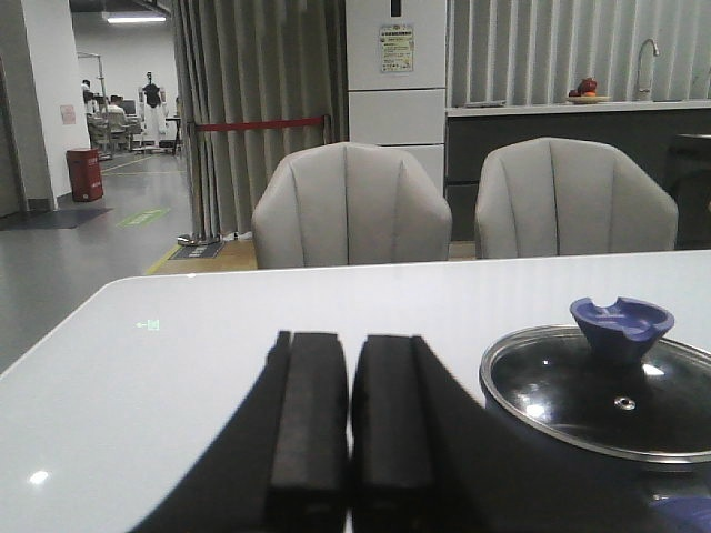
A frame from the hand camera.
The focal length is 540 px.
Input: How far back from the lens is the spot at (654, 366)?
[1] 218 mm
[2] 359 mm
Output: [2] 359 mm
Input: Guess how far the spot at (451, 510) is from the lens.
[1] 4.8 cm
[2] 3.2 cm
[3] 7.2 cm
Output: [3] 7.2 cm
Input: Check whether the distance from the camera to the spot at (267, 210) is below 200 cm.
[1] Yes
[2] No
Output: [1] Yes
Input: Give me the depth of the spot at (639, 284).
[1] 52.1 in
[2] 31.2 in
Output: [2] 31.2 in
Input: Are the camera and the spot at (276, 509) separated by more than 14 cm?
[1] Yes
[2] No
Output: [2] No
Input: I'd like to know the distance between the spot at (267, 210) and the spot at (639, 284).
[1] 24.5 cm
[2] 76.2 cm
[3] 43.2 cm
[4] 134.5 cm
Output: [2] 76.2 cm
